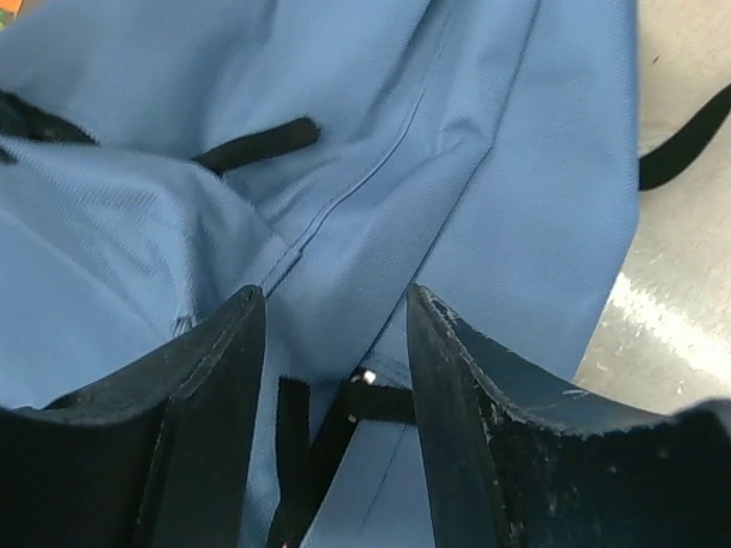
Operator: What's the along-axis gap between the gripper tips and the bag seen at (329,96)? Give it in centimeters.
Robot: approximately 7.7 centimeters
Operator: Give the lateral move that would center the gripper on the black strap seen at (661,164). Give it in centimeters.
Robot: 14.3 centimeters to the right
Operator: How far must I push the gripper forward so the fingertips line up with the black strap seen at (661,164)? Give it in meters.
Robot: approximately 0.096 meters
